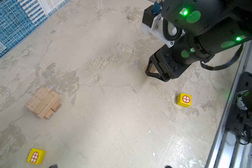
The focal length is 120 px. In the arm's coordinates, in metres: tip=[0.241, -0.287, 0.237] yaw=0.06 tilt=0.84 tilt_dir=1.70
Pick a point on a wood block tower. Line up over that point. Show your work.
Wood block tower: pixel (43, 102)
Going straight down, the gripper lands at: (116, 148)
Error right in the image ~ -0.188 m
Error up in the image ~ 0.105 m
Image right, in the arm's axes = (cos(yaw), sin(yaw)) = (cos(0.06), sin(0.06)) = (0.998, 0.060)
Image up, in the arm's axes = (-sin(yaw), cos(yaw)) = (-0.060, 0.998)
Move = error right * image right + error up * image up = -0.188 * (0.998, 0.060) + 0.105 * (-0.060, 0.998) = (-0.194, 0.094) m
Goal = tip + move = (0.241, -0.287) + (-0.194, 0.094) = (0.047, -0.193) m
Length of the move = sqrt((-0.194)**2 + 0.094**2) = 0.216 m
Lined up before moving (within 0.02 m)? 0.216 >= 0.02, so no
